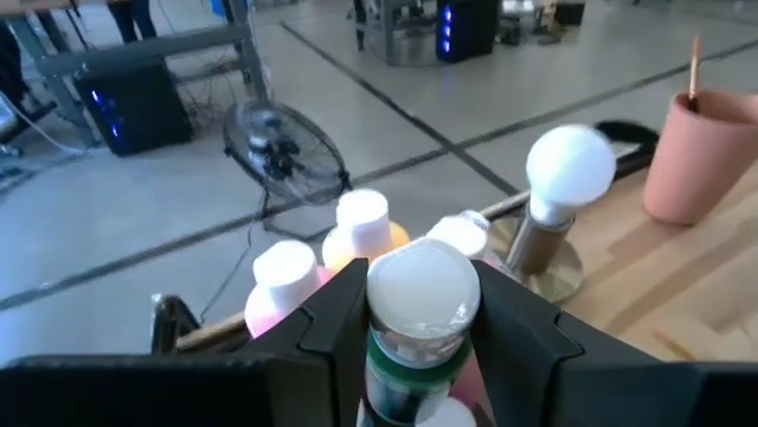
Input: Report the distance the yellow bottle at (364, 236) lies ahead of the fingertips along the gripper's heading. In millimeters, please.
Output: 81 mm forward.
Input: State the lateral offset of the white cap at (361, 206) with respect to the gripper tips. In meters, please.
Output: Probably 0.020 m left.
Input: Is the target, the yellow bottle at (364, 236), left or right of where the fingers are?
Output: Going by the photo, left.
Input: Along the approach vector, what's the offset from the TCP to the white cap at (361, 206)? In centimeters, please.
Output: 8.8 cm ahead.
